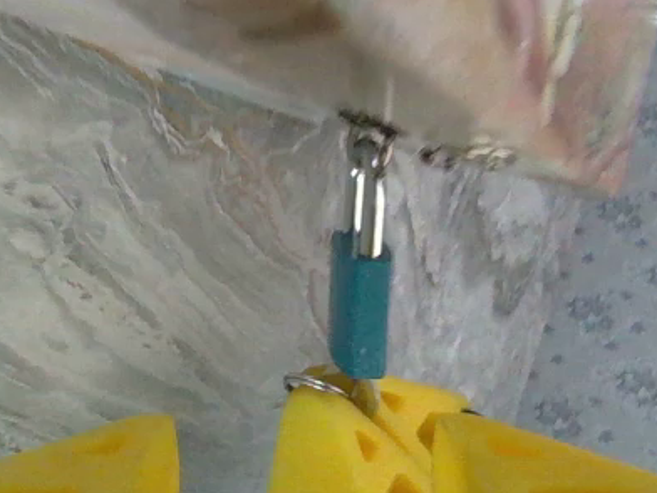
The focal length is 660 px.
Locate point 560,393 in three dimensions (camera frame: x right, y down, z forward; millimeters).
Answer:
(244, 154, 716)

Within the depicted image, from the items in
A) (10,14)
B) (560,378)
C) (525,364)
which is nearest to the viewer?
(10,14)

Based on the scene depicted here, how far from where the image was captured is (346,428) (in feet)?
0.454

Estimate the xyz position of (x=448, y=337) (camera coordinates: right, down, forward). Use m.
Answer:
(0.071, 0.054, 0.402)

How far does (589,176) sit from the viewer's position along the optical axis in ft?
0.542

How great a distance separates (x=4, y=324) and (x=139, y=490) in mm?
74

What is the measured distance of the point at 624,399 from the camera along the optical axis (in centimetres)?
69.0

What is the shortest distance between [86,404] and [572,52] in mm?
133

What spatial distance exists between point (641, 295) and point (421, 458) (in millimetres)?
644

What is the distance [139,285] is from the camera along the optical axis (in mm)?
163

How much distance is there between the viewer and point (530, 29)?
0.098 meters

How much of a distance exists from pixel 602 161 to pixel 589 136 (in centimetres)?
2.5

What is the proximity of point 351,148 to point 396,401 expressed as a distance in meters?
0.061

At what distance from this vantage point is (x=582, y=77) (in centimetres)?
13.5

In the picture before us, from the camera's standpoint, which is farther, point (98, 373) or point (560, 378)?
point (560, 378)

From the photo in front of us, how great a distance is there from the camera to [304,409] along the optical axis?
0.473ft

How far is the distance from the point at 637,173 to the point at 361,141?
0.708 meters

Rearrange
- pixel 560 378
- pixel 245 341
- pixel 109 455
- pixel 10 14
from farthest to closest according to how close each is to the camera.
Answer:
pixel 560 378
pixel 245 341
pixel 10 14
pixel 109 455

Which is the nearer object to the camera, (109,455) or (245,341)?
(109,455)

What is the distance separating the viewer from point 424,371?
380 millimetres

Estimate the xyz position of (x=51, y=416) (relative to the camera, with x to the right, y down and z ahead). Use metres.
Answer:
(-0.064, 0.039, 0.150)

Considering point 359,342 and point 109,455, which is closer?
point 109,455

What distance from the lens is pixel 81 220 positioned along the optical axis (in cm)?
14.2
